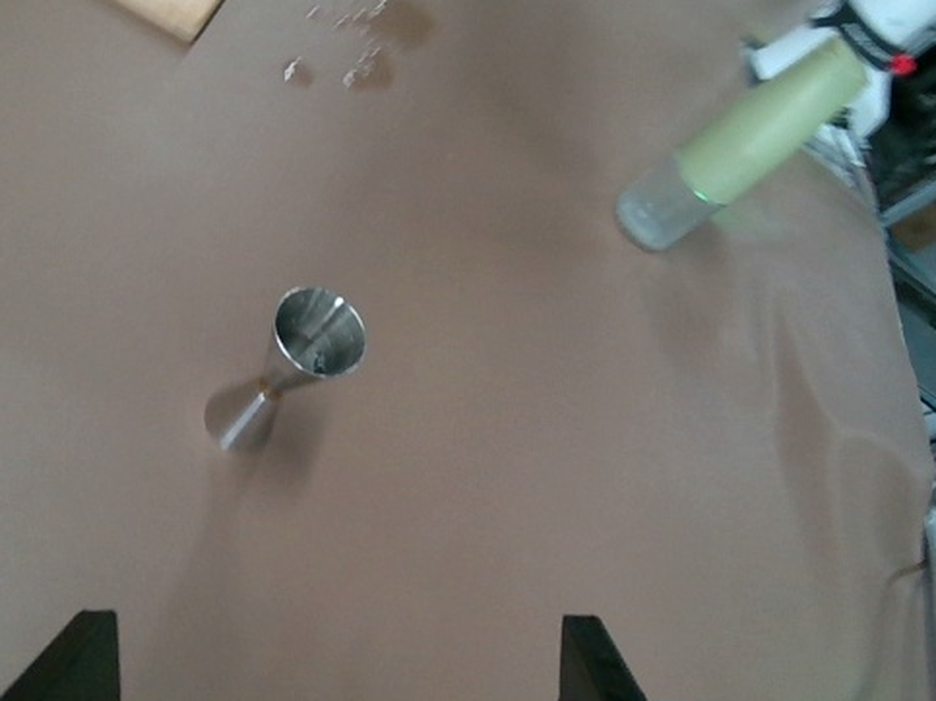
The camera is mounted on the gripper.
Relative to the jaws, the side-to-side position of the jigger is 8.0 cm to the left.
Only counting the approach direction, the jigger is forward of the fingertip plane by 28.3 cm.
